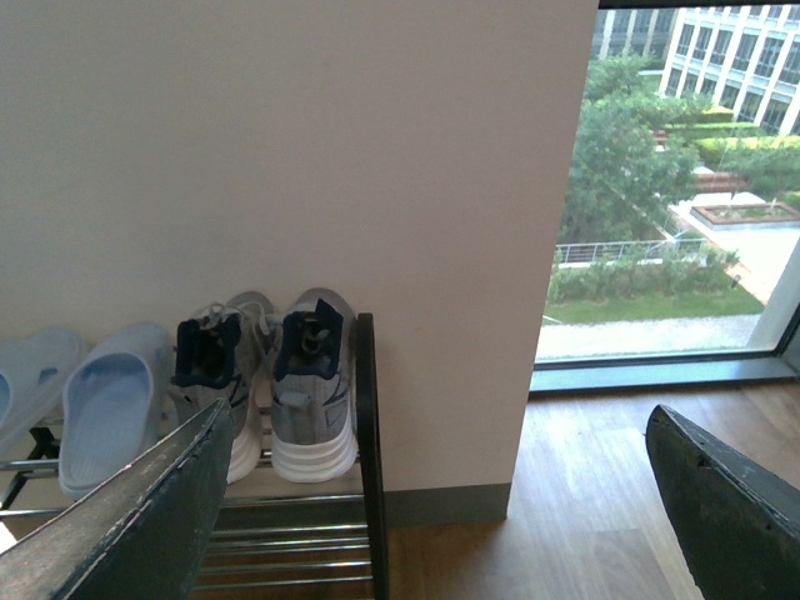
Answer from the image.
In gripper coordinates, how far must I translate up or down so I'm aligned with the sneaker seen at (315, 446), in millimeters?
down: 293
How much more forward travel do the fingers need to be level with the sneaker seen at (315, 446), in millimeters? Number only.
275
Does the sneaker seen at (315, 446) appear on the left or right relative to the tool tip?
left
